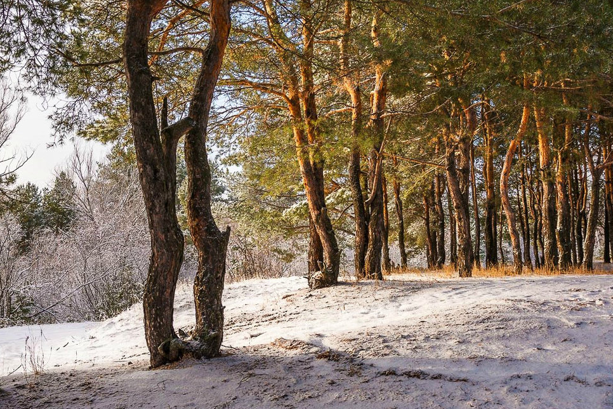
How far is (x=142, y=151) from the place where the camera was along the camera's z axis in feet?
16.3

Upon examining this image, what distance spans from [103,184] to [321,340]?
20.2 m

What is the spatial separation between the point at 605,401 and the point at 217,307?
3.48 meters

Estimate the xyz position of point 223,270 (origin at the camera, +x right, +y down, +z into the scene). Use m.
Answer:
(-0.90, 0.71, 5.20)

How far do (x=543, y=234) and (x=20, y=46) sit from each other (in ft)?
69.9

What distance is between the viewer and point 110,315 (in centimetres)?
1490

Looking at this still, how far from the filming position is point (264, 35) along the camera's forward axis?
8655mm

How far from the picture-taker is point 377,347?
4900 mm

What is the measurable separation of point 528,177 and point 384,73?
45.8 feet

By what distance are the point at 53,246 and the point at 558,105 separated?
1750cm

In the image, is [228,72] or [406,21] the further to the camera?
[228,72]

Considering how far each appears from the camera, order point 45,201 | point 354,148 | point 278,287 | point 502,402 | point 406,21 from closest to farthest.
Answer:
point 502,402
point 406,21
point 354,148
point 278,287
point 45,201

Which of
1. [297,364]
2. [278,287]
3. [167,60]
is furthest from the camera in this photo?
[278,287]

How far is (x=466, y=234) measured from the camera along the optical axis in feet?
41.5

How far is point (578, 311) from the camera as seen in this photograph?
5.52 meters

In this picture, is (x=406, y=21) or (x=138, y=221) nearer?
(x=406, y=21)

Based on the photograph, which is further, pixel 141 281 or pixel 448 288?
pixel 141 281

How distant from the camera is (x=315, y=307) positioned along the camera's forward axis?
8816mm

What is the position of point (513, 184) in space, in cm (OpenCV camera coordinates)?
(940, -92, 2269)

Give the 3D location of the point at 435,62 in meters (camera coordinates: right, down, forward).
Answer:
(2.32, -2.58, 8.89)

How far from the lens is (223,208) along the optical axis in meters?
20.9

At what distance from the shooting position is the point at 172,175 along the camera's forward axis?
525cm

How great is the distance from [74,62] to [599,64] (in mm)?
7279
